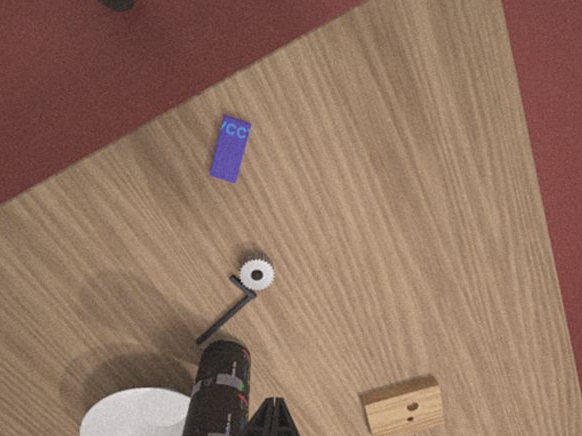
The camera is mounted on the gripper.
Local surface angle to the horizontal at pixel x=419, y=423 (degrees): 0°
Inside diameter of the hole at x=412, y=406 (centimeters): 1.4 cm
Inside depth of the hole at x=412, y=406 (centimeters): 0.7 cm
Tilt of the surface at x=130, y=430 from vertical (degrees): 45°
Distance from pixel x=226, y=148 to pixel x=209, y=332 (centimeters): 18.4 cm
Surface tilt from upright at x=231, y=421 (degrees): 0°
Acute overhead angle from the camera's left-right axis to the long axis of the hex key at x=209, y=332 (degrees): 43°
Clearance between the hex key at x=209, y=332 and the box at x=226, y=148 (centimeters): 9.0 cm
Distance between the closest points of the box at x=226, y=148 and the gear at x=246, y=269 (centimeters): 6.9 cm
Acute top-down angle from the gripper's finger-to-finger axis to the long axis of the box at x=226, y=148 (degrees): 72°
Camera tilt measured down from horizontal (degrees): 72°
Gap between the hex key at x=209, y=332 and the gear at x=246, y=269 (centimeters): 0.4 cm
